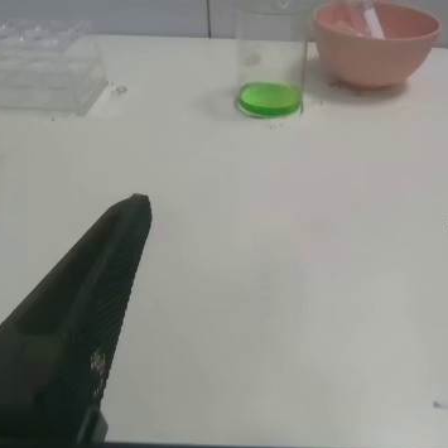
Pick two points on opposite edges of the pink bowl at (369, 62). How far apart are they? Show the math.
Actual span ≈ 12.8 cm
Edge pixels: (315, 42), (430, 48)
Apparent span = √((430 - 315)² + (48 - 42)²) = 115 px
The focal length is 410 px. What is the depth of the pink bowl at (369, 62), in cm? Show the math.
Depth = focal length · actual span / apparent span = 410 · 12.8 / 115 = 45.6 cm
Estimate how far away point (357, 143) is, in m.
0.416
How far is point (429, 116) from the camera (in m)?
0.462
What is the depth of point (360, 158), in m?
0.395
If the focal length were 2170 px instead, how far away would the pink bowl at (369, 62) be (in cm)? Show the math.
Depth = focal length · actual span / apparent span = 2170 · 12.8 / 115 = 241.5 cm
